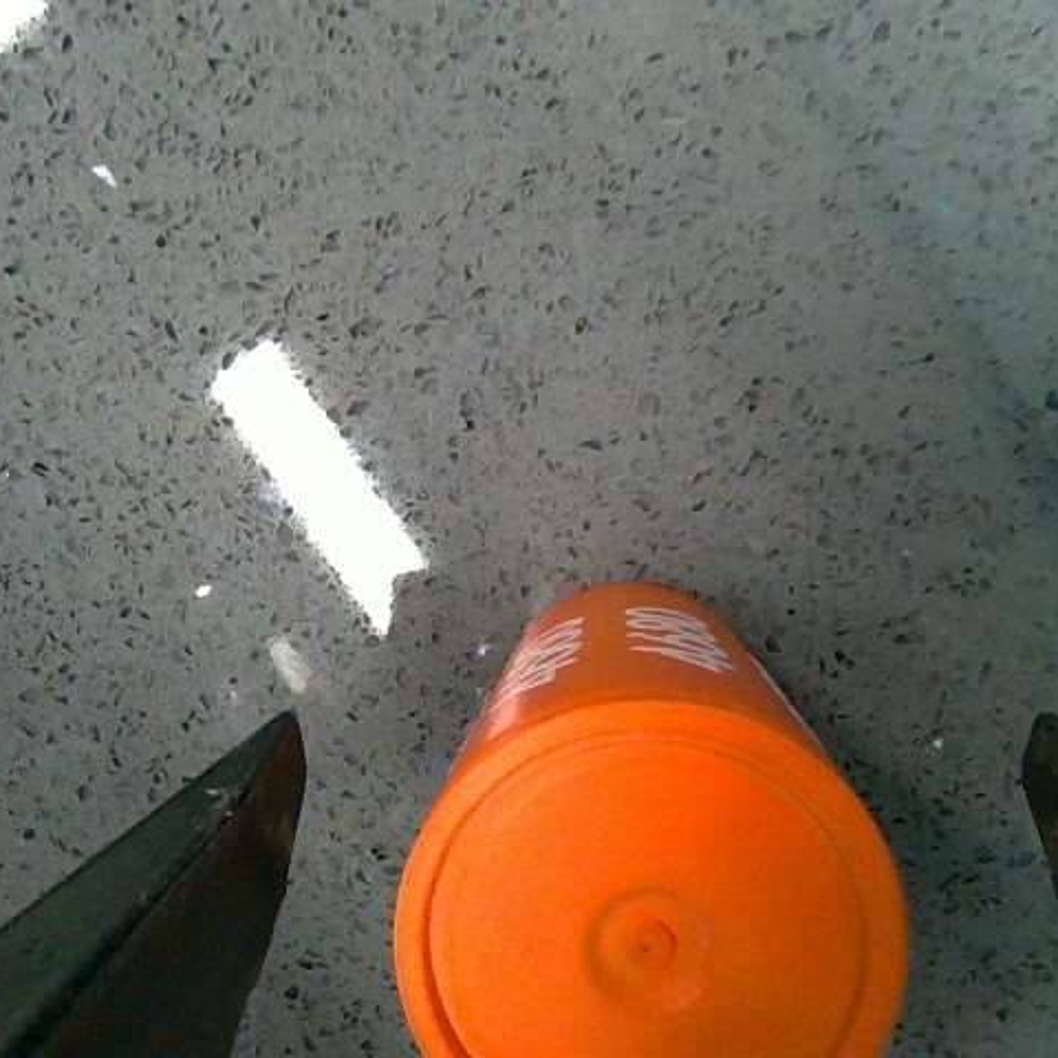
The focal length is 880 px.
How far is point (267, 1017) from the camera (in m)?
0.158
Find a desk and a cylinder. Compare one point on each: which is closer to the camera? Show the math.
Desk: pixel (752, 333), depth ≈ 15.1 cm
Cylinder: pixel (651, 880), depth ≈ 7.5 cm
Comparison: 7.5 < 15.1
Answer: cylinder
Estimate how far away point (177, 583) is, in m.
0.153
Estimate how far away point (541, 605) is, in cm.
15.3
